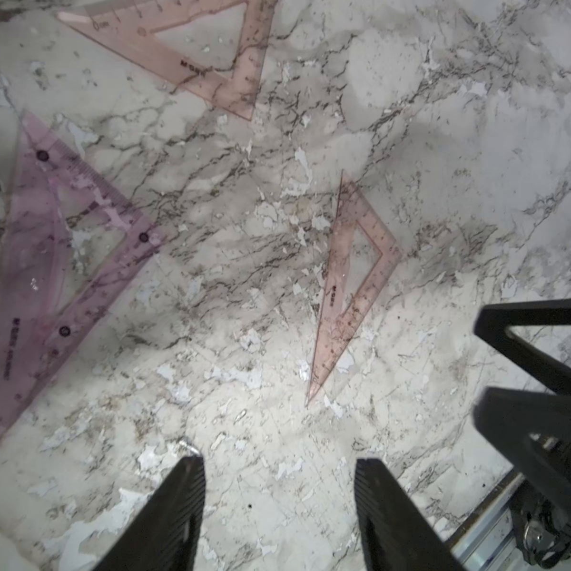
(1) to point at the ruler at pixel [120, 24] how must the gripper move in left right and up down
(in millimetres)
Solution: Adjust 70mm to the left and 123mm up.
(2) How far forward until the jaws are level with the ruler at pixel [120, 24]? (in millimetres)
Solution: Still 114mm.
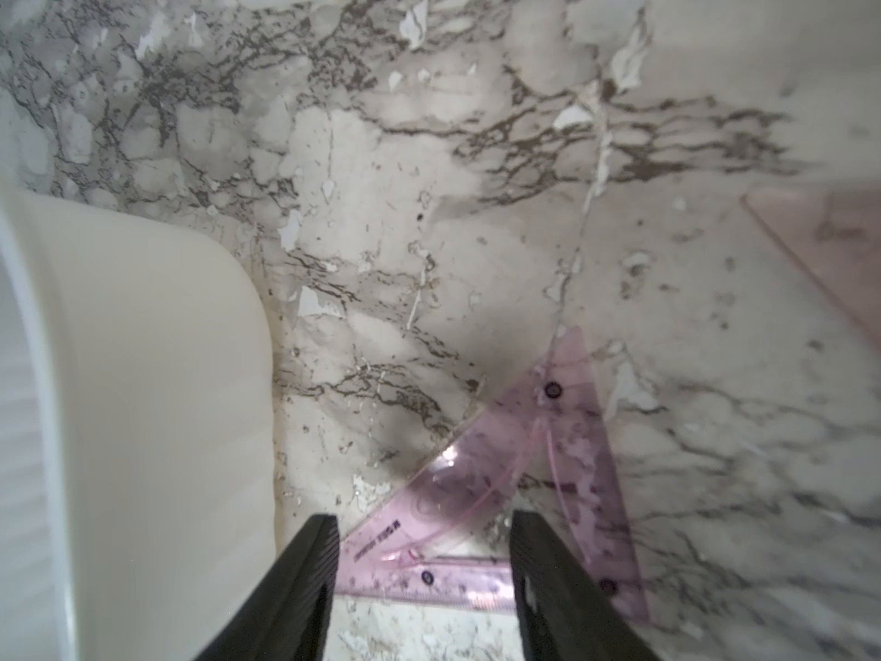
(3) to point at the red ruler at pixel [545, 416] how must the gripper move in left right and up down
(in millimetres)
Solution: Adjust 32mm to the right and 28mm up.
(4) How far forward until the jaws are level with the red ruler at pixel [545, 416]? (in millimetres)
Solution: Still 12mm.
